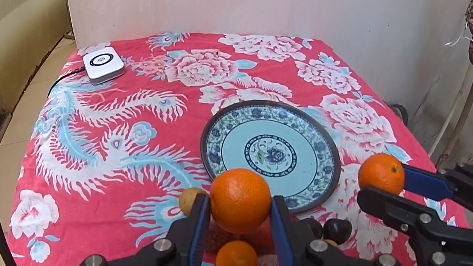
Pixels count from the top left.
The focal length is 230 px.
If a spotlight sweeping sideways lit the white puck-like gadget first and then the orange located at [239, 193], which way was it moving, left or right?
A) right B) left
A) right
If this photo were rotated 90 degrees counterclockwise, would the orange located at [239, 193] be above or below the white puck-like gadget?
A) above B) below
A) above
